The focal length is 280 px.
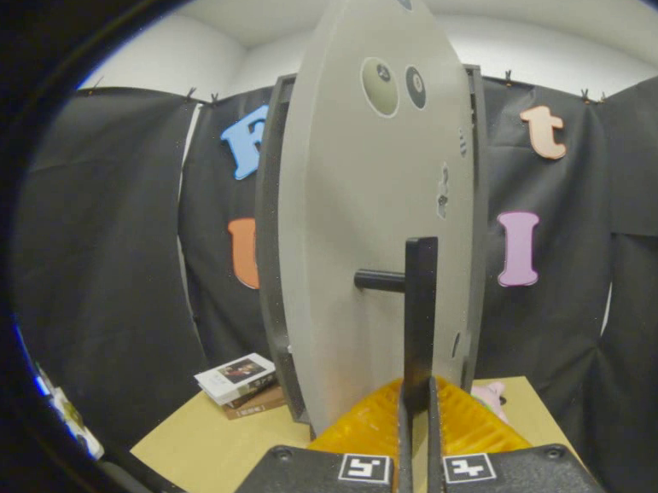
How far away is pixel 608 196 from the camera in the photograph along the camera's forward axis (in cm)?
65.6

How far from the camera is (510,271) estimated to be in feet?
2.795

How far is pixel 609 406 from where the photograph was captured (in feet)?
1.499

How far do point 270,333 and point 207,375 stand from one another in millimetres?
471

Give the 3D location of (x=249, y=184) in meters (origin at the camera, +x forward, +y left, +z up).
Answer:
(1.101, 0.349, 0.296)

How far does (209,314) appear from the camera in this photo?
3.695ft

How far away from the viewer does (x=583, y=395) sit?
0.667 metres

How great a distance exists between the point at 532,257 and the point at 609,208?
45.5 centimetres

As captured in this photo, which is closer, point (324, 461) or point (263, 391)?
point (324, 461)

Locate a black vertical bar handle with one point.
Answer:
(419, 303)

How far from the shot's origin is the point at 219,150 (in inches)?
45.30

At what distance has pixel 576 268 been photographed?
2.431 feet

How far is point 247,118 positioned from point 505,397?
65.83 inches

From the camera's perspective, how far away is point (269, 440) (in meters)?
0.564

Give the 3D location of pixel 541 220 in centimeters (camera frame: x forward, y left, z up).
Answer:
(79.9, -77.4, 13.6)

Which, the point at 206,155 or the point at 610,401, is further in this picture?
the point at 206,155

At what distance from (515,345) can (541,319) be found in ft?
0.558

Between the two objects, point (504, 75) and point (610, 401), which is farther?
point (504, 75)

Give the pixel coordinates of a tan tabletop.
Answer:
[200, 453]
